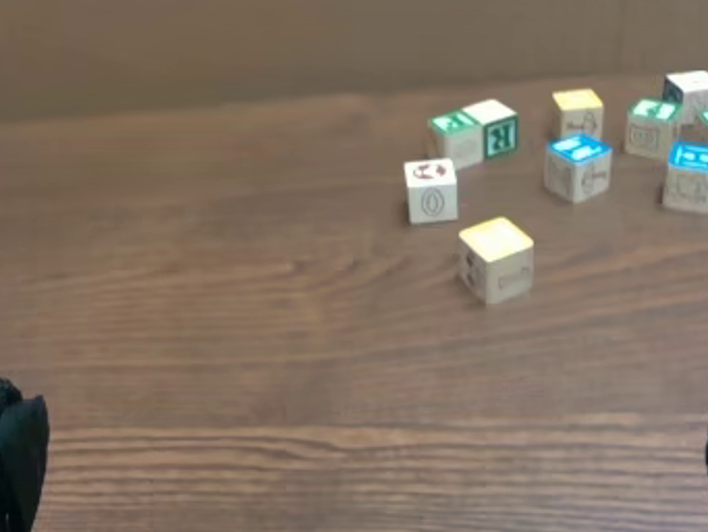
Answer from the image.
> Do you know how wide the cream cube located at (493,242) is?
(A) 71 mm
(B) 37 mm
B
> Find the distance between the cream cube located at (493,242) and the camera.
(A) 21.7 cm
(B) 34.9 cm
B
